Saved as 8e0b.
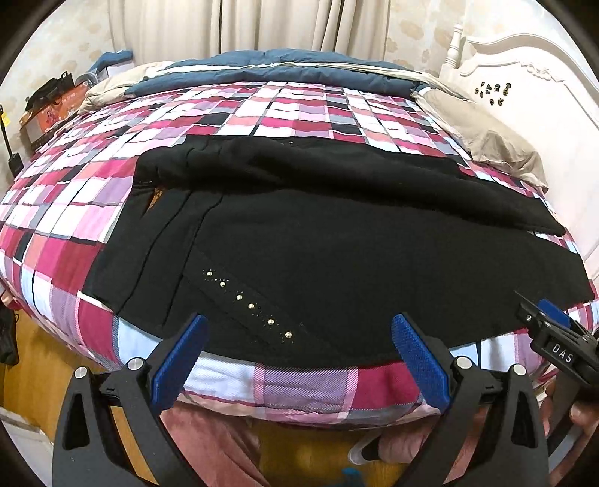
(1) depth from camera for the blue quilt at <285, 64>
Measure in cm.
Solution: 66.4 cm
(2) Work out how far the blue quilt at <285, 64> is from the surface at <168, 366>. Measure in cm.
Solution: 96.3 cm
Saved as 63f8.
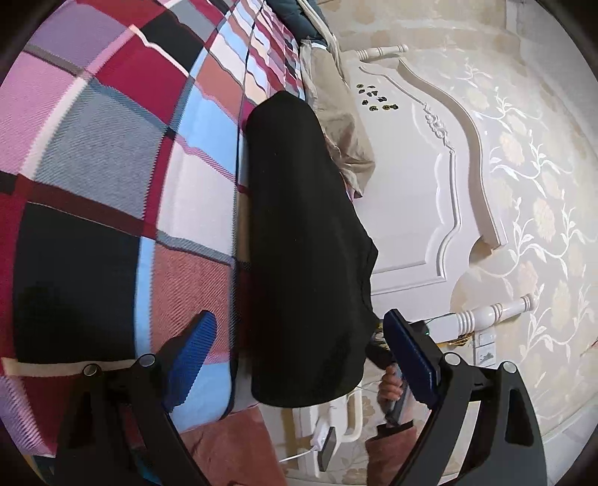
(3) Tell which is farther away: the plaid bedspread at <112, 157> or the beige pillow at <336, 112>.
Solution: The beige pillow
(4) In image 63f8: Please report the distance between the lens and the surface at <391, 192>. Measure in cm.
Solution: 75.1 cm
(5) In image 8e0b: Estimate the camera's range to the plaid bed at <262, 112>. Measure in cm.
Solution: 42.7 cm
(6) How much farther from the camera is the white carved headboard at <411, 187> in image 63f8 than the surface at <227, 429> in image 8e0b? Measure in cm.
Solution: 51.9 cm
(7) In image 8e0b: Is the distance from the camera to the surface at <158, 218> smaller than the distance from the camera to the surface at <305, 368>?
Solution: Nope
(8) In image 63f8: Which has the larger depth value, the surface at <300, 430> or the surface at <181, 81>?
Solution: The surface at <300, 430>
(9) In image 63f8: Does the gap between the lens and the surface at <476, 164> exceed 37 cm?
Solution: Yep
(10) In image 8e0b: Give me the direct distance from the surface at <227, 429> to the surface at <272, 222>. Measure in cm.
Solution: 25.4 cm
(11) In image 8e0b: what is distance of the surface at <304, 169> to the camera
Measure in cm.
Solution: 23.4 cm
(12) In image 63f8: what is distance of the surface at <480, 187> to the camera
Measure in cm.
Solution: 60.4 cm
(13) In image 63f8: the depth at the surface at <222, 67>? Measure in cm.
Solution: 16.0 cm
